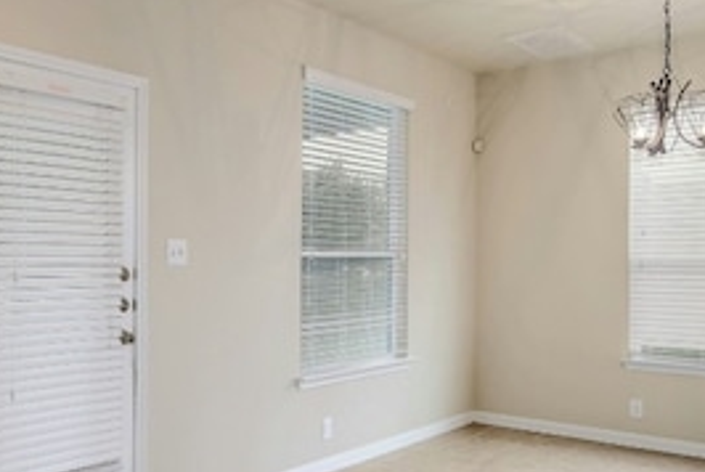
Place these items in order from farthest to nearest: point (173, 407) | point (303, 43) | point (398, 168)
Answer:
point (398, 168)
point (303, 43)
point (173, 407)

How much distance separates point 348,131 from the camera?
500 centimetres

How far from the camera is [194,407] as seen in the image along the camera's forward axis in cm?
376

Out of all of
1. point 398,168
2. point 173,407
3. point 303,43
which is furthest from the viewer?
point 398,168

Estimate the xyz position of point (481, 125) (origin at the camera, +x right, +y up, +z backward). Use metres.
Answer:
(0.96, 0.84, -6.38)

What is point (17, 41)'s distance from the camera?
3015 mm

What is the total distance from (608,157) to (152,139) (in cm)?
357

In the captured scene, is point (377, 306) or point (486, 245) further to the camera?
point (486, 245)

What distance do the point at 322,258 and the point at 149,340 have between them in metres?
1.48

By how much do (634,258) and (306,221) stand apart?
2533mm

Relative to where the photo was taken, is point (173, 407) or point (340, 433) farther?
point (340, 433)

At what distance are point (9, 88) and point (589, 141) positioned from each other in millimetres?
4260

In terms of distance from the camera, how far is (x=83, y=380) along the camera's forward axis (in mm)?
3231

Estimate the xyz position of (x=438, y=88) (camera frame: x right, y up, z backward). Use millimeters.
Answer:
(581, 1057, -5886)

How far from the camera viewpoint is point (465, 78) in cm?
624

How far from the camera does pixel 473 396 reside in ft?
20.8

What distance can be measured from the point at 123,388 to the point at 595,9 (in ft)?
11.6

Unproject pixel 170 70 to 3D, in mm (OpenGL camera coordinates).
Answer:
(-903, 799, -3711)

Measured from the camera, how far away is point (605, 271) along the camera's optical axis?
231 inches

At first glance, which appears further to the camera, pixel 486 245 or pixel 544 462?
pixel 486 245

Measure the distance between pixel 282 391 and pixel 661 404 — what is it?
9.27 ft

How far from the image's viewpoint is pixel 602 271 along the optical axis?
587 centimetres

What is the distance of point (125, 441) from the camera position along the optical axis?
3.40 m
